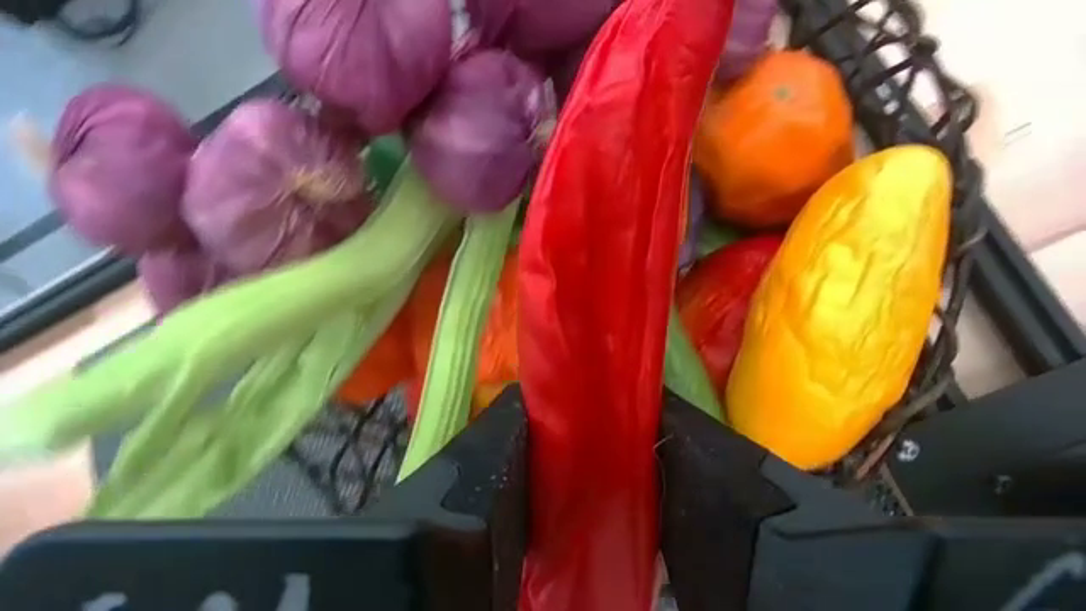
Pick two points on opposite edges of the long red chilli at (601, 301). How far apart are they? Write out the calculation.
Physical size ≈ 2.4 cm
Endpoints: (518, 290), (670, 311)
Size in pixels = sqrt((670 - 518)^2 + (311 - 290)^2) = 153 px
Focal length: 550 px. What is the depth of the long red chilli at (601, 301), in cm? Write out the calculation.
Depth = focal length * physical size / size in pixels = 550 * 2.4 / 153 = 8.6 cm
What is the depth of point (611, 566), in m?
0.09
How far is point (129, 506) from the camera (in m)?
0.17
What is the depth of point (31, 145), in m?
1.85
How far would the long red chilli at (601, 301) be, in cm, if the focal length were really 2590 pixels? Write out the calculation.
Depth = focal length * physical size / size in pixels = 2590 * 2.4 / 153 = 40.6 cm
